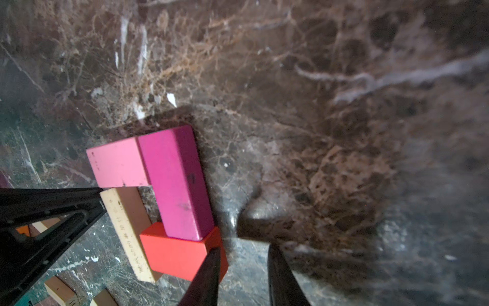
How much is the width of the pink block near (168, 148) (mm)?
It's about 31 mm across.
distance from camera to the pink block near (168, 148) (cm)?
Estimated at 8.9 cm.
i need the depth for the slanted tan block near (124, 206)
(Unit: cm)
Maybe 12.6 cm.
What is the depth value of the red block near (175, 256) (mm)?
It's about 109 mm away.
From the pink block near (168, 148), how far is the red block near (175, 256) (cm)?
Around 6.7 cm, point to point.
